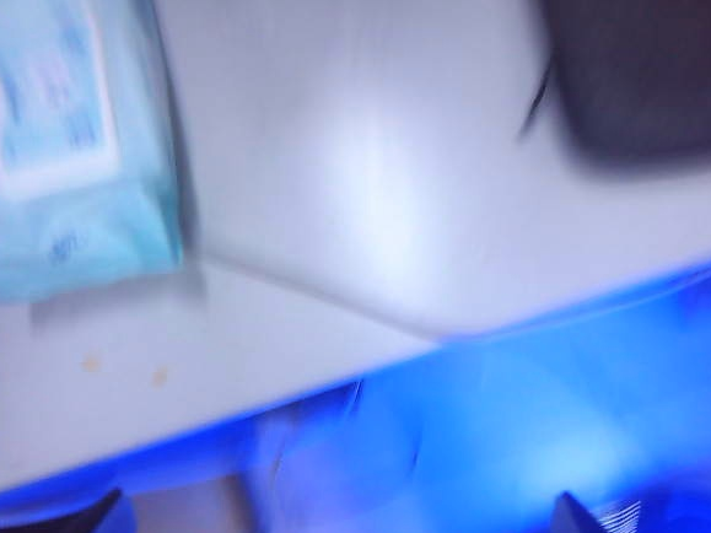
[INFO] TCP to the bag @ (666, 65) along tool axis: 27.1 centimetres
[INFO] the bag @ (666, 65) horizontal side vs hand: Right
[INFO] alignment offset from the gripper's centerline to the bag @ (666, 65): Right 16.1 centimetres, up 3.0 centimetres
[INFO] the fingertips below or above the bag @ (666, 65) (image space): Below
